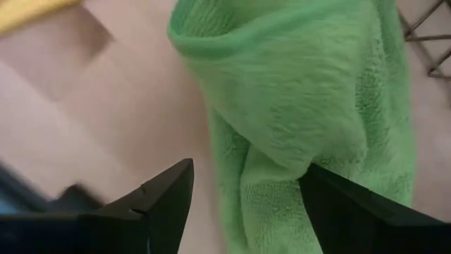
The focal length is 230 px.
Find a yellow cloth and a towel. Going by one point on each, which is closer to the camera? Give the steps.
Yellow cloth: at (19, 10), depth ≈ 10.6 cm
Towel: at (297, 63), depth ≈ 8.4 cm
Compare the depths: 8.4 < 10.6
Closer: towel
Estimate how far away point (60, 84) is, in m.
0.120
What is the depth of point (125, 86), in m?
0.122
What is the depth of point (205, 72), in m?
0.086
